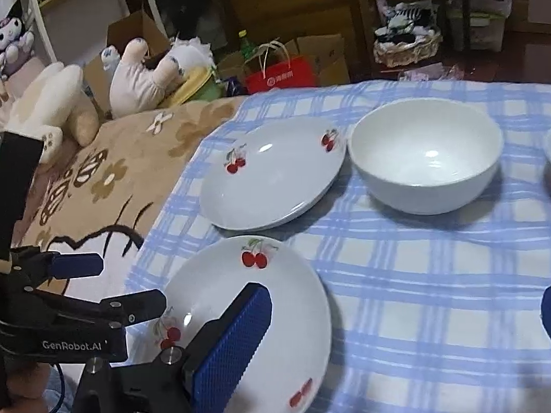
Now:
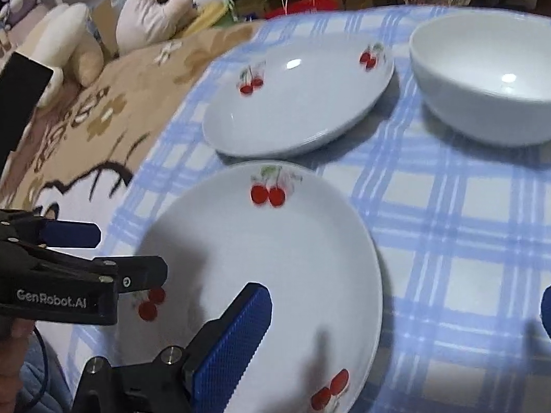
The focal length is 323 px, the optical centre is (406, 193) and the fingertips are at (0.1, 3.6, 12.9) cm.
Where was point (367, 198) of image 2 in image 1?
[325, 260]
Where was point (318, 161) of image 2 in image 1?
[290, 231]
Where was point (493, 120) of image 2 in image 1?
[413, 199]
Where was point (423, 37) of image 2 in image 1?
[361, 133]
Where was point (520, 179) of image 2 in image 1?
[437, 240]
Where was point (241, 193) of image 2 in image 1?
[235, 258]
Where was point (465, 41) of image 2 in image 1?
[397, 130]
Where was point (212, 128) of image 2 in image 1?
[207, 202]
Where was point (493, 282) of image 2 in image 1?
[414, 317]
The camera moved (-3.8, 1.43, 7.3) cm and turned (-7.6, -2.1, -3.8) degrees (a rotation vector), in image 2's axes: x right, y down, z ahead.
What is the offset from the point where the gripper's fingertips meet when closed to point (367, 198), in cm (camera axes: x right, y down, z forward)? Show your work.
In image 1: (325, 260)
Lens distortion: too large to triangulate
Depth ≈ 20.6 cm
Right of the camera = (x - centre x) × depth / focal length = (367 - 406) × 20.6 / 323 = -2.5 cm
Down from the camera = (y - centre y) × depth / focal length = (198 - 193) × 20.6 / 323 = 0.3 cm
Offset = (right, down, depth) - fingertips = (-2.5, 0.3, 20.6) - (0.1, 3.6, 12.9) = (-2.6, -3.3, 7.7) cm
Between the fingers? no
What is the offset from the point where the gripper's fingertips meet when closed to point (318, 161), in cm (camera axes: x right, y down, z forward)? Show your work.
In image 1: (290, 231)
Lens distortion: too large to triangulate
Depth ≈ 23.1 cm
Right of the camera ≈ -6.5 cm
Down from the camera ≈ -2.3 cm
Offset = (right, down, depth) - fingertips = (-6.5, -2.3, 23.1) - (0.1, 3.6, 12.9) = (-6.6, -5.9, 10.2) cm
Between the fingers? no
